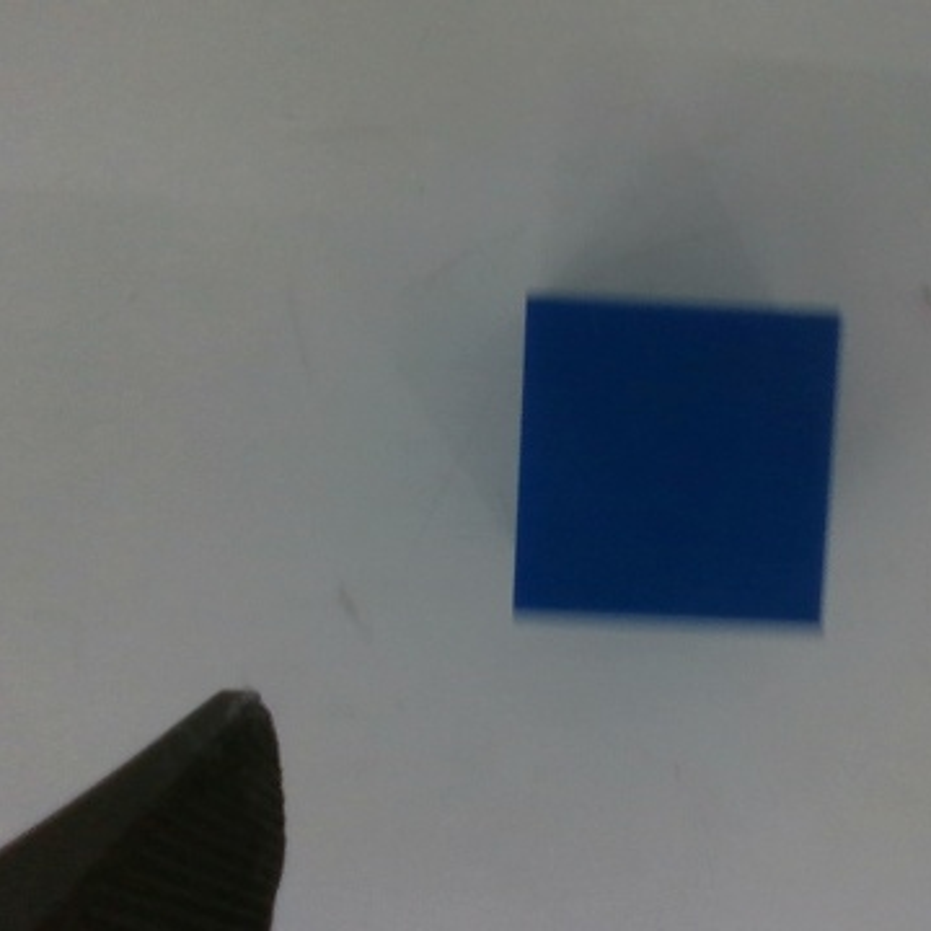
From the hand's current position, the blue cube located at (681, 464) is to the right.
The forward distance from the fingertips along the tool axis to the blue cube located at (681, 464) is 2.9 in.
